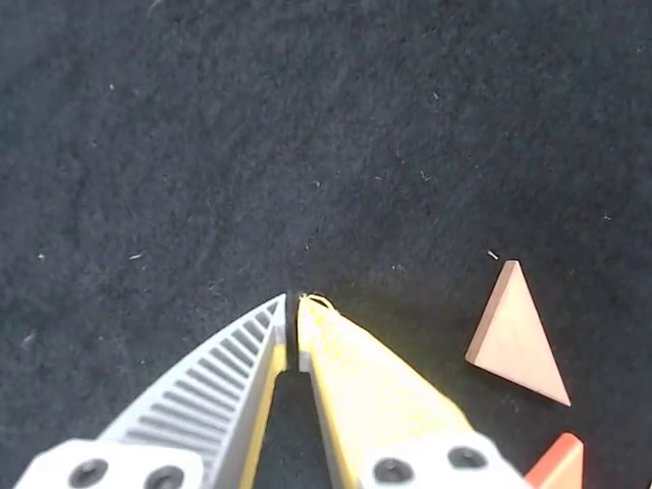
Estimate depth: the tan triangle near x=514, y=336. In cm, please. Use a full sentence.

The depth of the tan triangle near x=514, y=336 is 14.5 centimetres.

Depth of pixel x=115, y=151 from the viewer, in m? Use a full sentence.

The distance between the lens and pixel x=115, y=151 is 0.142 metres.

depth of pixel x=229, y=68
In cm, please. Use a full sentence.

From where the picture was taken, pixel x=229, y=68 is about 14.5 centimetres away.

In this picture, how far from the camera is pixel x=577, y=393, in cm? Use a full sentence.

Looking through the camera, pixel x=577, y=393 is about 15.3 centimetres away.

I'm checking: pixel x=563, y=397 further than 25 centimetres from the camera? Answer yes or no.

No.

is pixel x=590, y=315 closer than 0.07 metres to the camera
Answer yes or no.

No.

